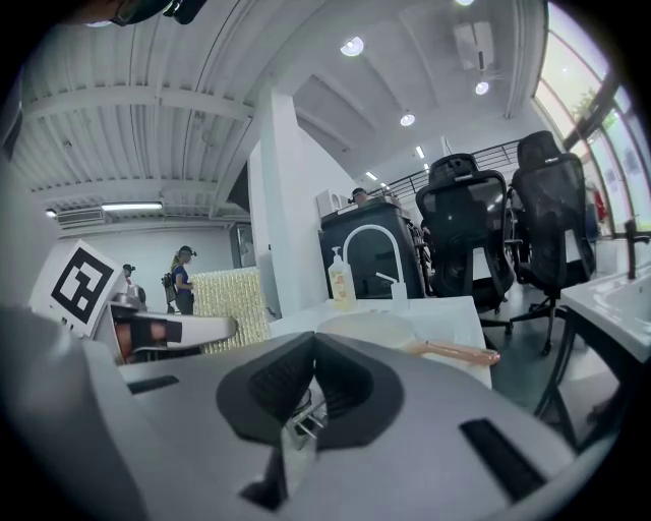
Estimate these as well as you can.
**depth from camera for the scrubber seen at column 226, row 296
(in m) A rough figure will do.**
Maybe 0.17 m.

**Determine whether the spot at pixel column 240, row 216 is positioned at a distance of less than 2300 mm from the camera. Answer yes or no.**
No.

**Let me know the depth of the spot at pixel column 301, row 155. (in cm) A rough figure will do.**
Approximately 98 cm.

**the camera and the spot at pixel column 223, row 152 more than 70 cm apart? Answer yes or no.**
Yes.

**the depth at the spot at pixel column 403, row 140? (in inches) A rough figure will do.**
Maybe 152 in.

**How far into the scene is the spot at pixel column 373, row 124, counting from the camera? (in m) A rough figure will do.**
The spot at pixel column 373, row 124 sits about 3.93 m away.

